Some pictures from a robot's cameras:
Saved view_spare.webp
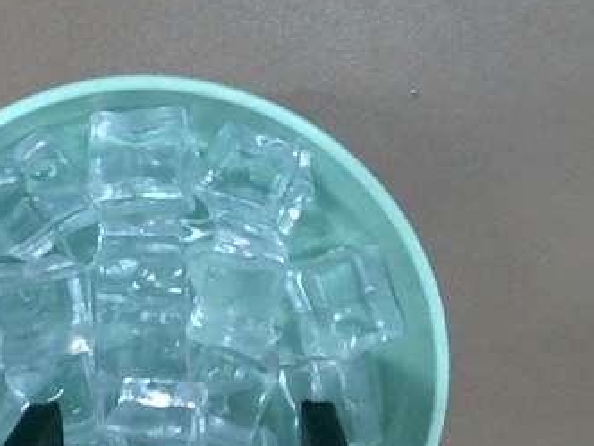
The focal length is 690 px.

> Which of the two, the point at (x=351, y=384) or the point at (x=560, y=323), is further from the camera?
the point at (x=560, y=323)
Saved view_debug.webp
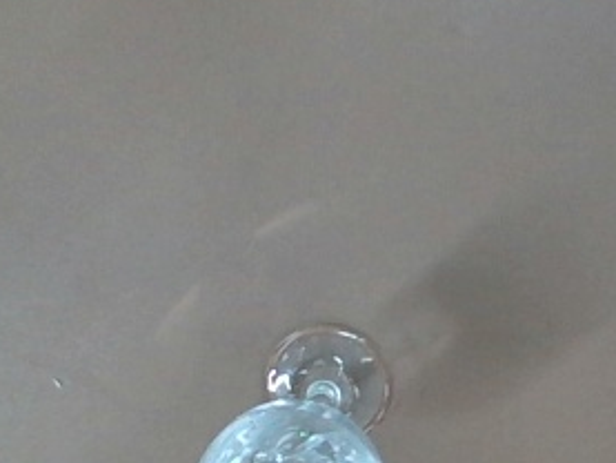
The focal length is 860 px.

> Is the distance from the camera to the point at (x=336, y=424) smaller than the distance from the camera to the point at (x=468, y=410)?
yes
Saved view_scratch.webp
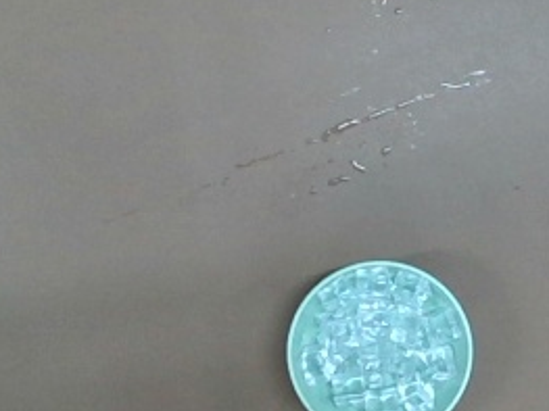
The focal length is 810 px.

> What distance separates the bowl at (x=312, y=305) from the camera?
roughly 0.590 m
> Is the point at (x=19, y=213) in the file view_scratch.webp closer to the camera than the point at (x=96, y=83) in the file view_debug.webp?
no
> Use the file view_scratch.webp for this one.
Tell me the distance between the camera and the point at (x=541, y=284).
roughly 0.615 m
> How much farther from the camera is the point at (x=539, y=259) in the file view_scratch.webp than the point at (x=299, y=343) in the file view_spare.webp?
0.435 m
